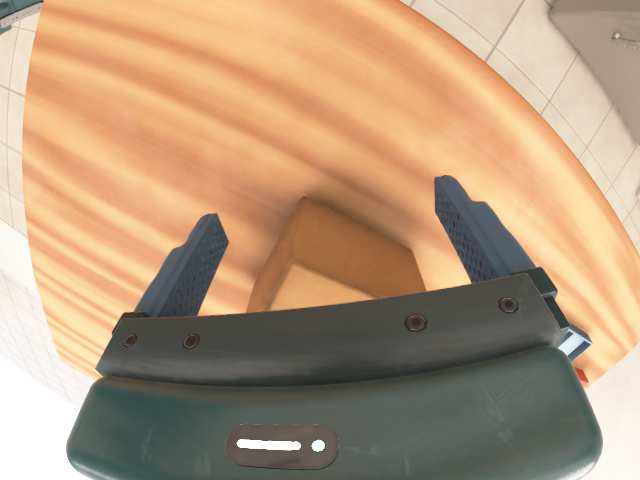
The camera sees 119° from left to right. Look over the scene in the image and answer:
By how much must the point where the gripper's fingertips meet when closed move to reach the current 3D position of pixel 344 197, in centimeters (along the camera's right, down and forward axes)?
(1.3, -1.3, 4.5)

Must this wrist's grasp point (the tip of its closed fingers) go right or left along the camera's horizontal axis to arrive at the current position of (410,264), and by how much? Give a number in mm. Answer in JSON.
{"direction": "right", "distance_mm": 57}

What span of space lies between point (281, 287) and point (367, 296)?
41 millimetres

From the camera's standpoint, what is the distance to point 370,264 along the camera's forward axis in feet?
0.551

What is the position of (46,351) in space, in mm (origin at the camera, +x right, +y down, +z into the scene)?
(-2594, 1057, 1952)

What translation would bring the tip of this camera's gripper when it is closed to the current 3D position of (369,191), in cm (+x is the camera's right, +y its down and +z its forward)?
(2.9, -1.6, 4.2)

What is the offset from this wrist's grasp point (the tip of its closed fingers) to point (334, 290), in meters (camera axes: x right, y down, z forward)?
(0.004, 0.038, -0.012)

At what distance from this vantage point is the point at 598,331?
28.3 centimetres

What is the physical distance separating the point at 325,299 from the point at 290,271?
22 mm

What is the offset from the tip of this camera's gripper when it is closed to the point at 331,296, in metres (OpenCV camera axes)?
(0.003, 0.041, -0.011)

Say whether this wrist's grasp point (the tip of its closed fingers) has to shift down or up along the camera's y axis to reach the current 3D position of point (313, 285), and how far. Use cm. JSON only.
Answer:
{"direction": "down", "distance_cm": 3.5}

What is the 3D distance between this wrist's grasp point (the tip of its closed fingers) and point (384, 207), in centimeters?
6.3

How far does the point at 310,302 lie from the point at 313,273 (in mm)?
15

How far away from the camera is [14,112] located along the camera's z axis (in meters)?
0.832

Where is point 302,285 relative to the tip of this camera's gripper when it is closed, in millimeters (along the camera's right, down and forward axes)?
(-10, 35, -15)

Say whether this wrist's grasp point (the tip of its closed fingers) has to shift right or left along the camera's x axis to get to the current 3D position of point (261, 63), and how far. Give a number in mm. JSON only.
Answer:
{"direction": "left", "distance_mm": 35}

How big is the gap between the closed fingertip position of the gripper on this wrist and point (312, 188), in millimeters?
46

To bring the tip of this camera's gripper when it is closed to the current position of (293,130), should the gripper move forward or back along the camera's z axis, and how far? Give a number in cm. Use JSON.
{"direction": "forward", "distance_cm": 2.1}

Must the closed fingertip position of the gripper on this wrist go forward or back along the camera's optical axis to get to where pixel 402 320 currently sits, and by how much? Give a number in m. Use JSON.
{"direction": "back", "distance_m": 0.093}

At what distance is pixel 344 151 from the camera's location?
0.180m
